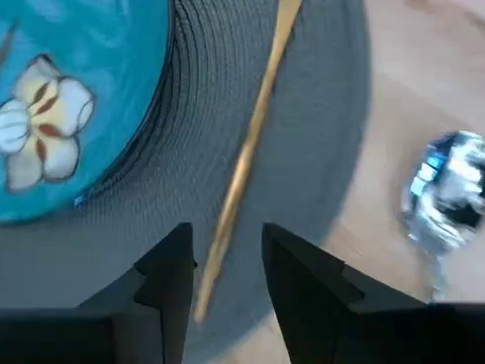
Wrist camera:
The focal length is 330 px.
How far is the thin gold utensil laterally from where the fingertips are?
Answer: Right by 1.0 cm
How far in front of the end effector tip, along its axis, is the thin gold utensil?
A: 9.6 cm
B: 6.8 cm
C: 19.4 cm
D: 13.7 cm
Answer: B
Does the TCP fall short of the spoon @ (447,195) after 5 cm along its heading?
A: No
B: Yes
Answer: A
Is the target, the spoon @ (447,195), left or right of where the fingers are?
A: left
B: right
Answer: B
